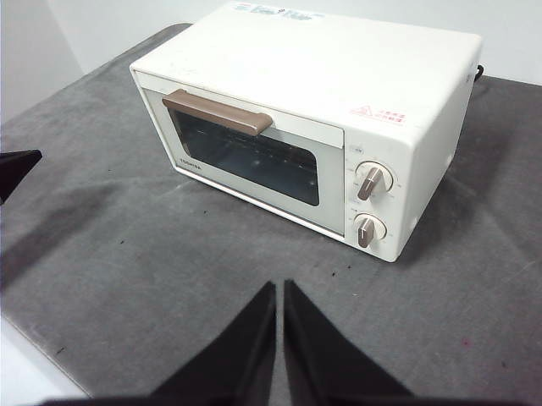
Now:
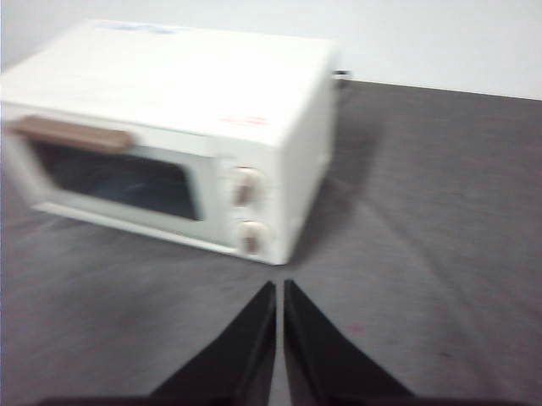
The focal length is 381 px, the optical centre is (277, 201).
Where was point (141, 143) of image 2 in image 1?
[276, 127]
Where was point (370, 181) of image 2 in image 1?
[499, 189]
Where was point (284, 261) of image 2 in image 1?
[393, 259]
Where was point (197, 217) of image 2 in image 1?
[315, 203]
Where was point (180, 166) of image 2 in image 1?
[308, 152]
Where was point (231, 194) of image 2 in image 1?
[353, 185]
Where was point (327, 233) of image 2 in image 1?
[441, 237]
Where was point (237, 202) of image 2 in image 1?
[358, 194]
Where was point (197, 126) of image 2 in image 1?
[333, 117]
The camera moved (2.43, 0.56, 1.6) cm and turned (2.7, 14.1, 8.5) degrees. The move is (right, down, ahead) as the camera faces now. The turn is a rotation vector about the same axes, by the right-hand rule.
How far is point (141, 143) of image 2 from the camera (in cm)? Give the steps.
Same point in image 1: (276, 127)
Lens distortion: small
Corrected for the turn = (276, 127) rotated by (-2.7, -14.1, -8.5) degrees = (171, 151)
Parallax in x = 171 - 141 = 30 px
Pixels from centre = 171 - 277 = -106 px
Depth = (focal length * move right - pixels from centre * move ahead) / parallax = (381 * 2.43 - (-106) * 1.6) / 30 = (925.83 - (-169.6)) / 30 = 1095.43 / 30 = 36.5 cm
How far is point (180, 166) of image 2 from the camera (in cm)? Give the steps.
Same point in image 1: (308, 152)
Lens distortion: small
Corrected for the turn = (308, 152) rotated by (-2.7, -14.1, -8.5) degrees = (208, 173)
Parallax in x = 208 - 180 = 28 px
Pixels from centre = 208 - 277 = -69 px
Depth = (focal length * move right - pixels from centre * move ahead) / parallax = (381 * 2.43 - (-69) * 1.6) / 28 = (925.83 - (-110.4)) / 28 = 1036.23 / 28 = 37.0 cm
